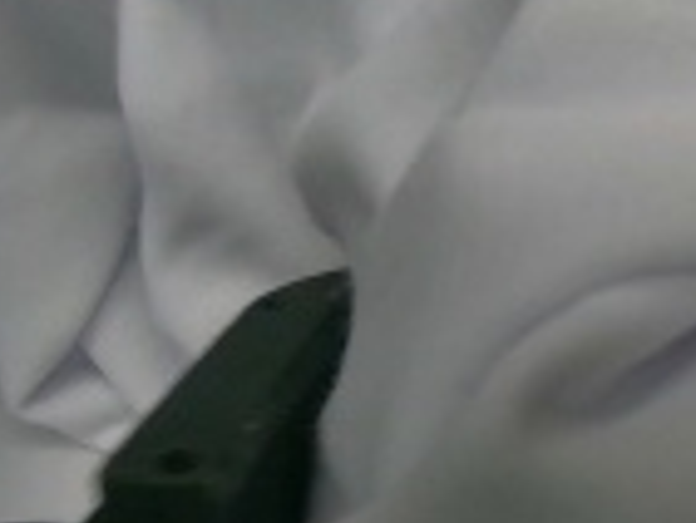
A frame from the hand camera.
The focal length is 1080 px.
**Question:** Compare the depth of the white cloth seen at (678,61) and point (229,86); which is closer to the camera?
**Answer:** the white cloth seen at (678,61)

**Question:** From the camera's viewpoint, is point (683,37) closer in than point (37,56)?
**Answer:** yes

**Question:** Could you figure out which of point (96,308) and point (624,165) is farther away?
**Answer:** point (96,308)

